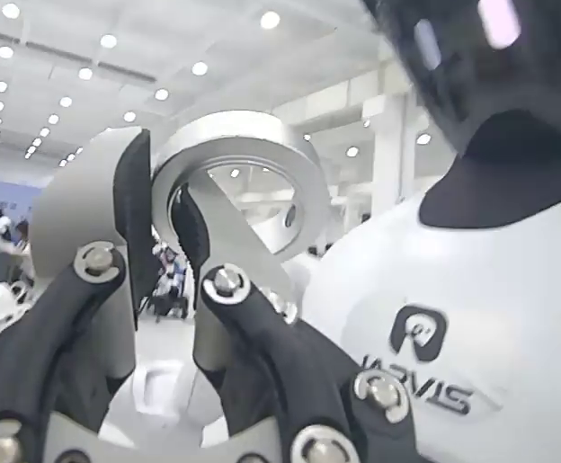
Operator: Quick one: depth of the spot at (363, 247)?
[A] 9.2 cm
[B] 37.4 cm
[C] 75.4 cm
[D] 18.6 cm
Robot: [B] 37.4 cm
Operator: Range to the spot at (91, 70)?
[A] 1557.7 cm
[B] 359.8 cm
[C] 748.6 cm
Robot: [C] 748.6 cm
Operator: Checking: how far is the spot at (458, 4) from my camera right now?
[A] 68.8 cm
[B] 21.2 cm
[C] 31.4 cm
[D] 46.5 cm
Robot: [C] 31.4 cm
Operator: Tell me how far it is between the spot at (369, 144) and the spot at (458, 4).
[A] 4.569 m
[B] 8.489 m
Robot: [B] 8.489 m
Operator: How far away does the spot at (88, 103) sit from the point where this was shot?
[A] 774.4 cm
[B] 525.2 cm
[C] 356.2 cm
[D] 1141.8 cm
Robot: [A] 774.4 cm
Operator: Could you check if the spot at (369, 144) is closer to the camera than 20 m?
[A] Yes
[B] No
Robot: [A] Yes
